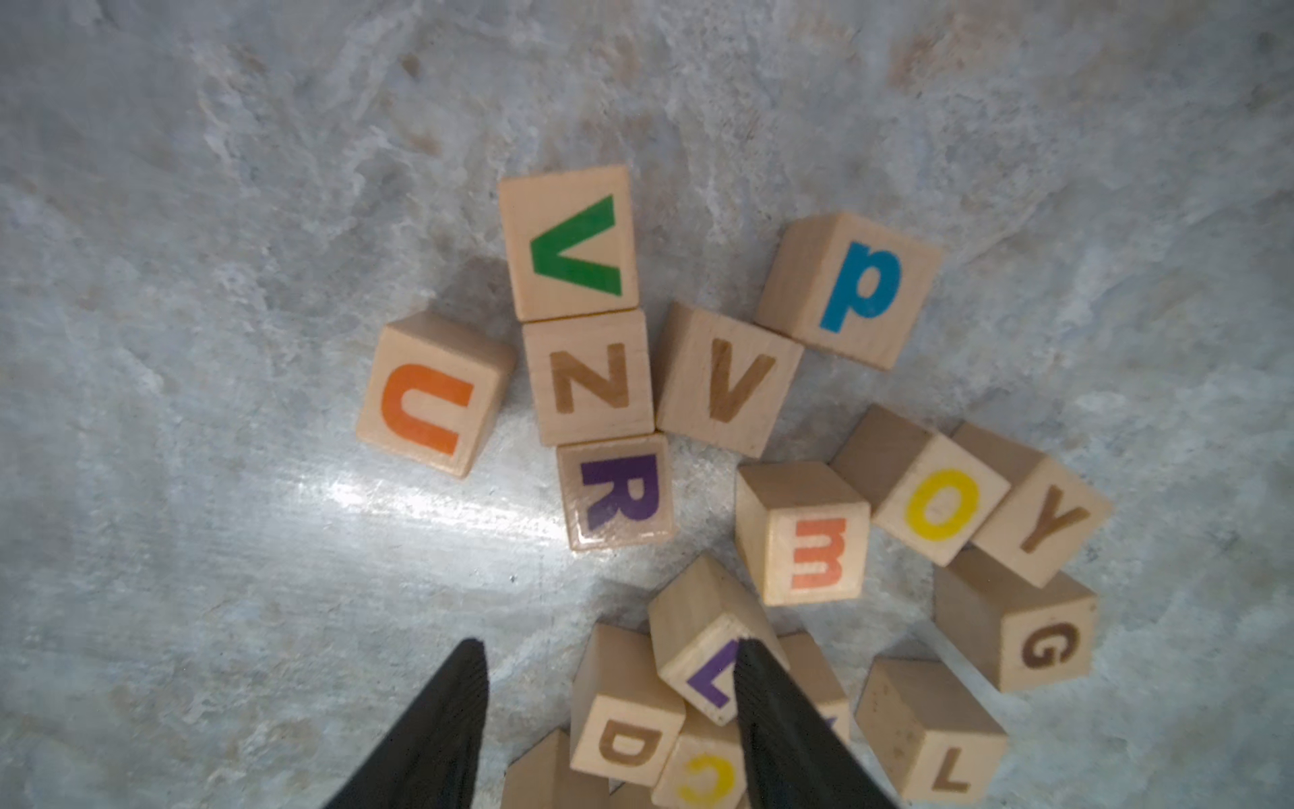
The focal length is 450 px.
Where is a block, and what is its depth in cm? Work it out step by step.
Position in the image: (442, 372)
Edges: (373, 368), (496, 414)
Size in pixels = √((496 − 373)² + (414 − 368)²) = 131 px
Physical size ≈ 3.1 cm
Depth = focal length × physical size ÷ size in pixels = 450 × 3.1 ÷ 131 = 10.6 cm
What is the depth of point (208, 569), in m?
0.154
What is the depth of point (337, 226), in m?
0.128
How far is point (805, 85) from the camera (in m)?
0.124
